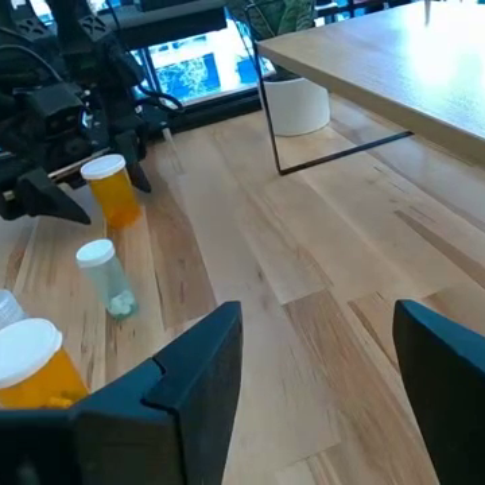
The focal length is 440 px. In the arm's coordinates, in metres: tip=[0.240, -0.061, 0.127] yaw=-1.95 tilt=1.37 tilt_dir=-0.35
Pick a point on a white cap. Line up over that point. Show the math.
White cap: at (15, 352)
Spot straight below the gripper: below the picture
Gap right in the picture ≈ -0.171 m
Gap up in the picture ≈ 0.085 m
Picture right, in the arm's axes = (cos(yaw), sin(yaw)) = (cos(-1.95), sin(-1.95)) = (-0.370, -0.929)
Picture up, in the arm's axes = (-sin(yaw), cos(yaw)) = (0.929, -0.370)
Move = gap right · picture right + gap up · picture up = -0.171 · (-0.370, -0.929) + 0.085 · (0.929, -0.370) = (0.142, 0.127) m
Target = tip + move = (0.240, -0.061) + (0.142, 0.127) = (0.382, 0.066) m
Length of the move = √(0.142² + 0.127²) = 0.191 m
Lined up already (within 0.02 m)? 0.191 ≥ 0.02, so no
